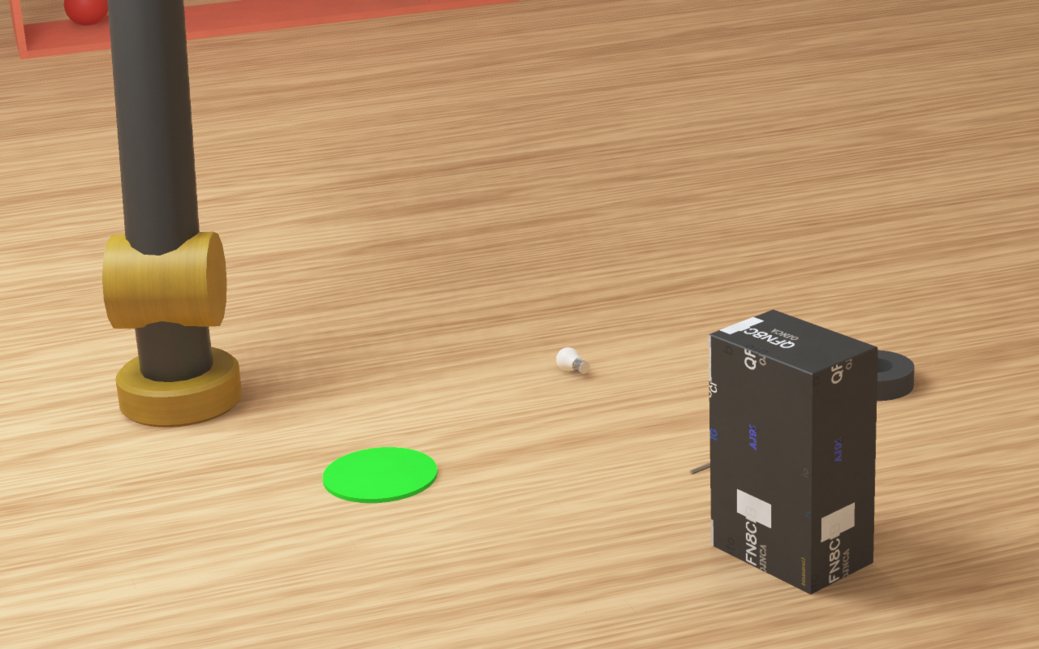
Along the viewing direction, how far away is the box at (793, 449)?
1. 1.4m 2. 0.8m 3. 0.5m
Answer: 1. 1.4m
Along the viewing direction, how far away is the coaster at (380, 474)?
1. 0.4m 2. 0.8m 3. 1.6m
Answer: 3. 1.6m
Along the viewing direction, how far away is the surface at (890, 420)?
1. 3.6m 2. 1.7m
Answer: 2. 1.7m
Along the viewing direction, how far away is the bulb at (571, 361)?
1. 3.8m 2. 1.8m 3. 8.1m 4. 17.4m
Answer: 2. 1.8m
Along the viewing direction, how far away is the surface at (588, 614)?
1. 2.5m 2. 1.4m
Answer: 2. 1.4m
